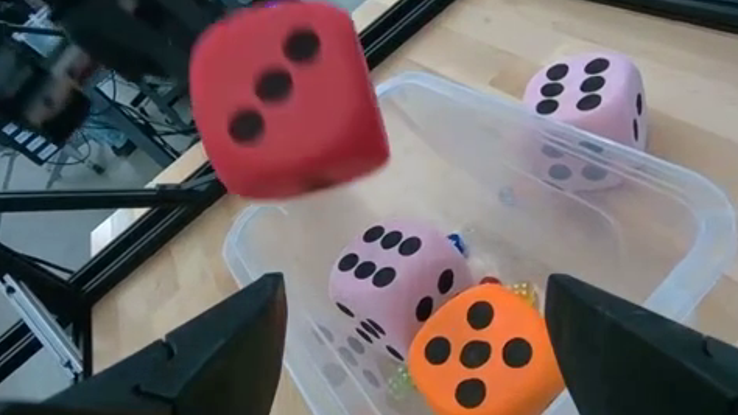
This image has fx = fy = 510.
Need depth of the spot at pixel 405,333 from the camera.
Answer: 0.315 m
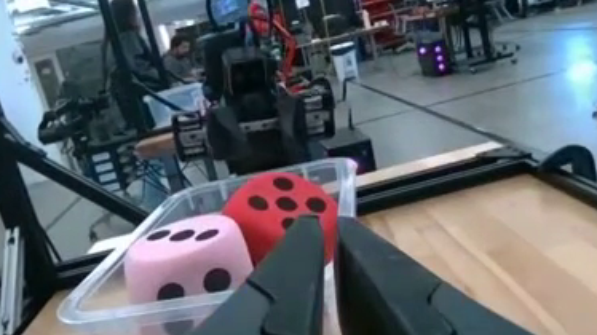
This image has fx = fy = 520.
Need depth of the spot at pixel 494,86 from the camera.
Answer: 5.202 m
